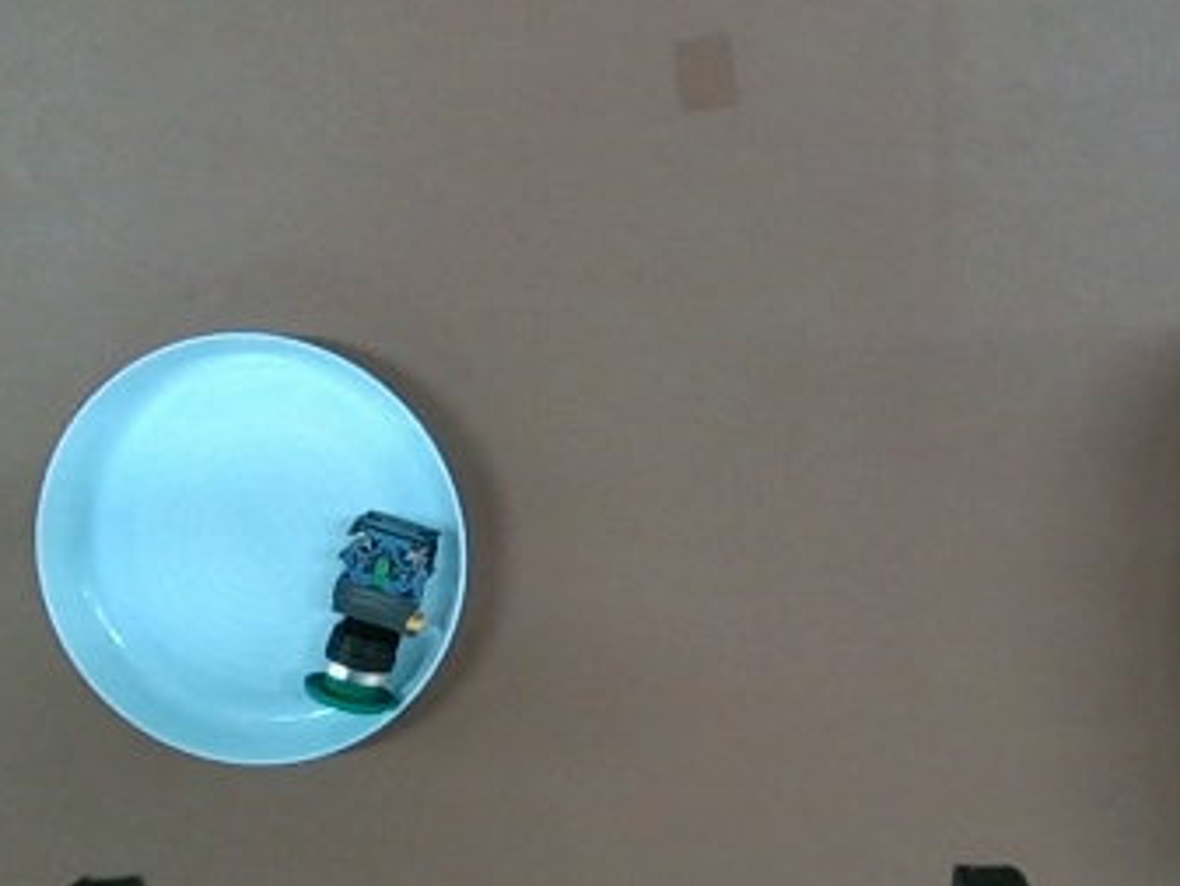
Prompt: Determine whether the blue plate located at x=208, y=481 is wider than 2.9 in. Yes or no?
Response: yes

